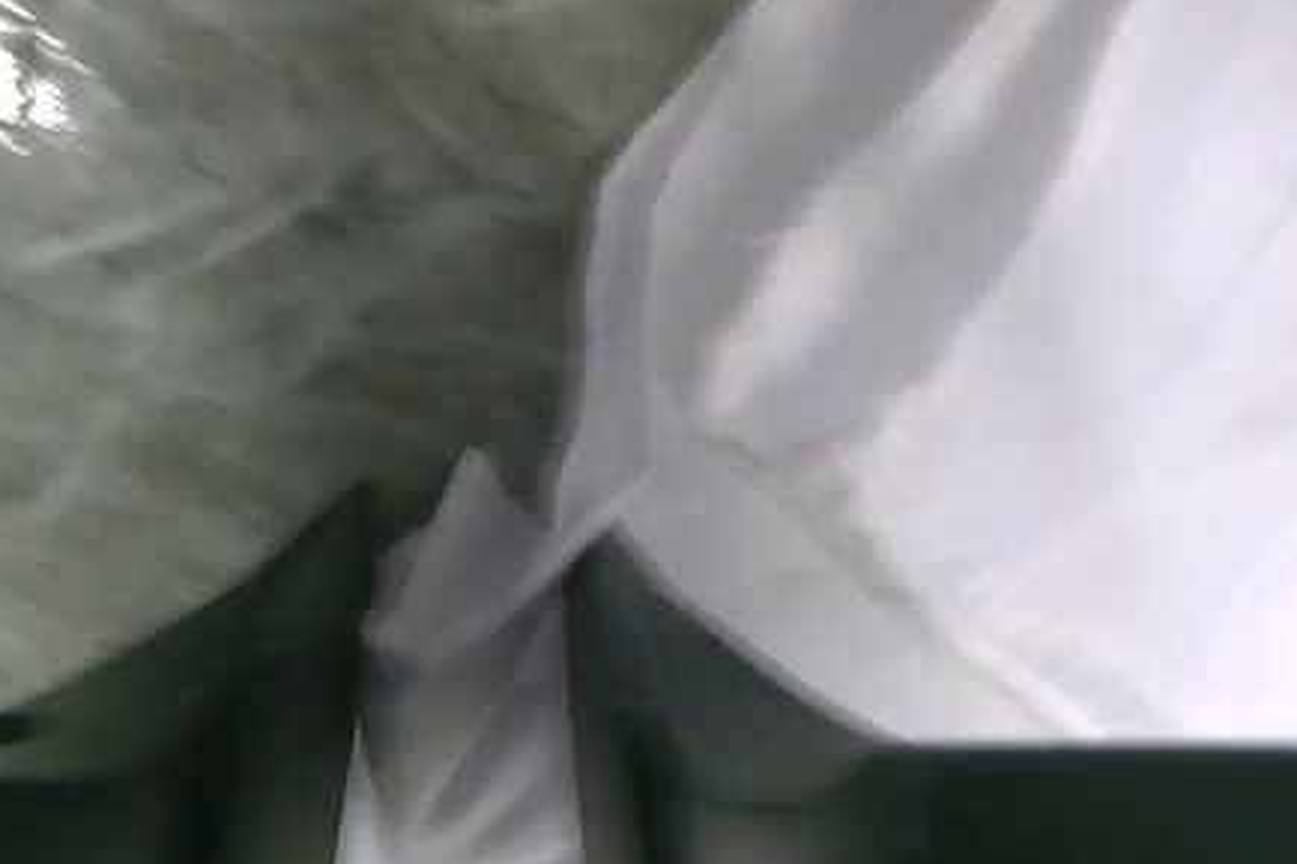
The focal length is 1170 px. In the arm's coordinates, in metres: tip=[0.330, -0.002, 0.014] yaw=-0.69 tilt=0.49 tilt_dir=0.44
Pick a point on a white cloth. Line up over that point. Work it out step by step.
White cloth: pixel (1029, 309)
Going straight down, the gripper lands at: (463, 517)
Offset right in the picture ~ 0.061 m
Offset up in the picture ~ 0.031 m
Picture right, in the arm's axes = (cos(yaw), sin(yaw)) = (cos(-0.69), sin(-0.69)) = (0.771, -0.637)
Picture up, in the arm's axes = (-sin(yaw), cos(yaw)) = (0.637, 0.771)
Move = offset right * picture right + offset up * picture up = 0.061 * (0.771, -0.637) + 0.031 * (0.637, 0.771) = (0.067, -0.015) m
New position = tip + move = (0.330, -0.002) + (0.067, -0.015) = (0.397, -0.017) m
Length of the move = sqrt(0.067**2 + (-0.015)**2) = 0.069 m
Lined up already (within 0.02 m)? 0.069 >= 0.02, so no
